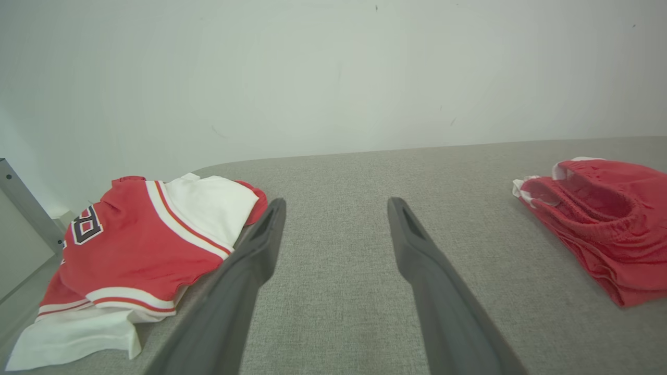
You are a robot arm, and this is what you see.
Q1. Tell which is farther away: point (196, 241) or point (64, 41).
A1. point (64, 41)

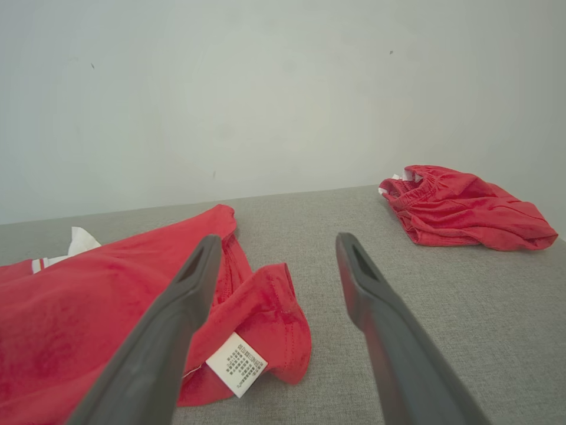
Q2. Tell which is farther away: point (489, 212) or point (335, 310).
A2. point (489, 212)

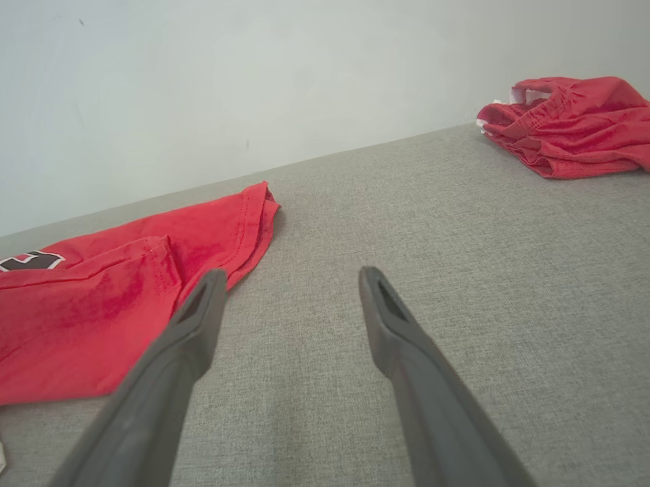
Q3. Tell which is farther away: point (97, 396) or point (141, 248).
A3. point (141, 248)

